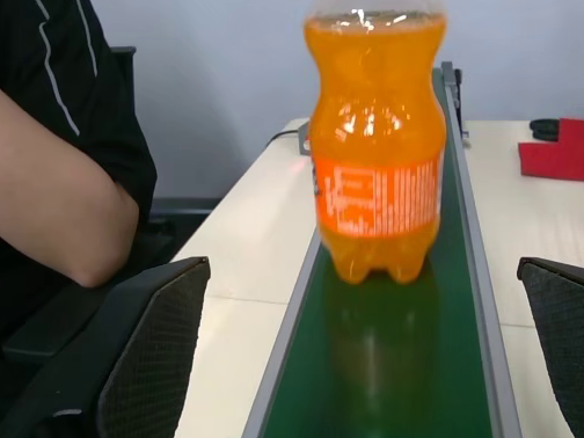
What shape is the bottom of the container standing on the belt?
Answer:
Lobed, with rounded feet
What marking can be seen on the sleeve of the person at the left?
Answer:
Thin pale lines on black
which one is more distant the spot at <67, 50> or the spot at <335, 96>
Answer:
The spot at <67, 50>
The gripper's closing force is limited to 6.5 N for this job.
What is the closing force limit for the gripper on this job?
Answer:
6.5 N
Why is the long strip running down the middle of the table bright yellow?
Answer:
The strip is actually dark green, not yellow.
